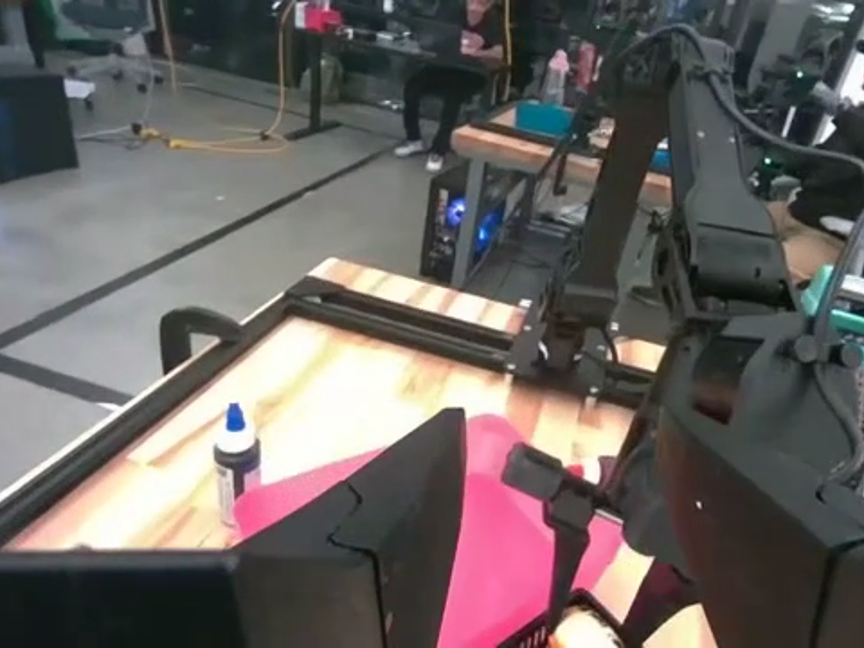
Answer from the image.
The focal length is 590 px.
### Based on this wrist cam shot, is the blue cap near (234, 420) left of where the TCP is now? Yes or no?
yes

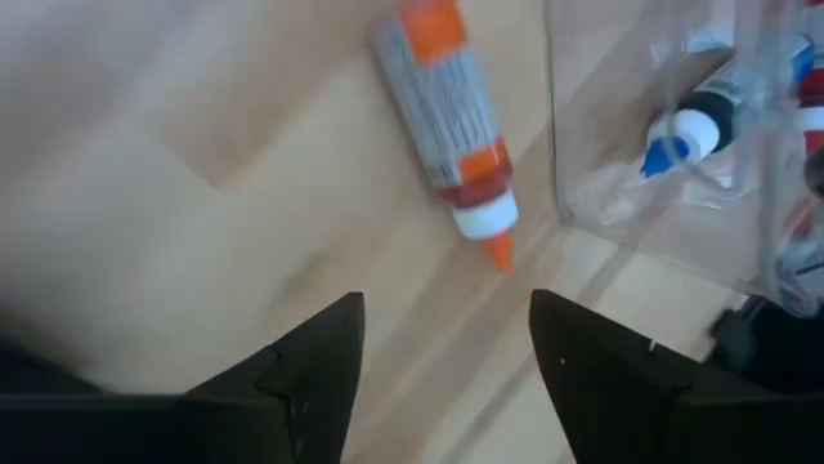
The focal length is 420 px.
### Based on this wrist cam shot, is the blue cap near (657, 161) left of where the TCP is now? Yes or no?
no

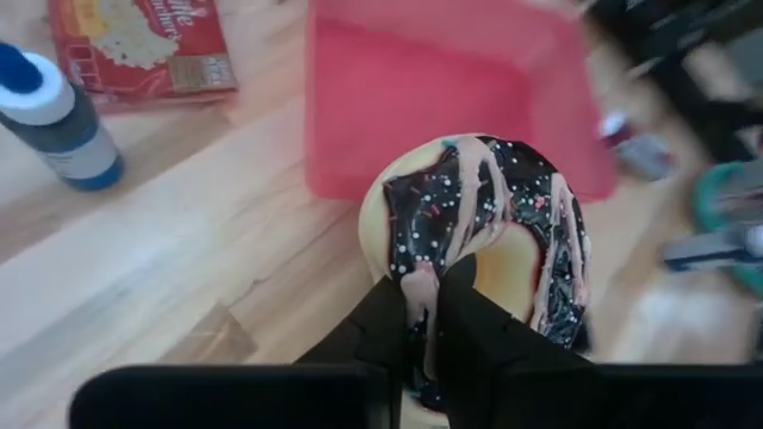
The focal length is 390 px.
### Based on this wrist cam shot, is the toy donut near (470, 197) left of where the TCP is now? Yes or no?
no

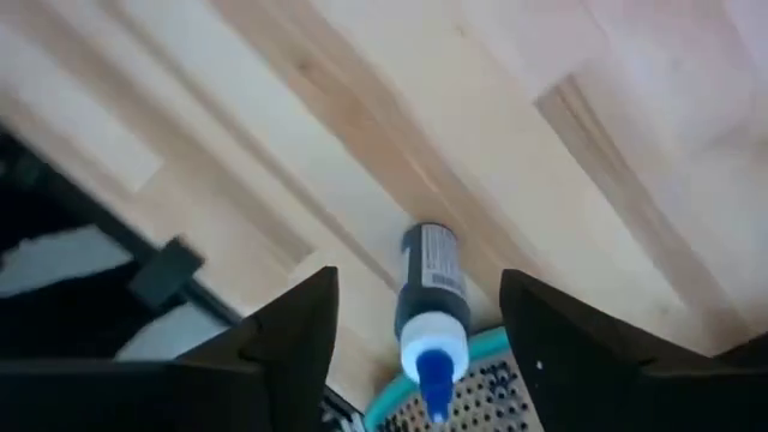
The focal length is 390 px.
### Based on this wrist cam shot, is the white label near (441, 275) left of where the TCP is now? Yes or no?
no

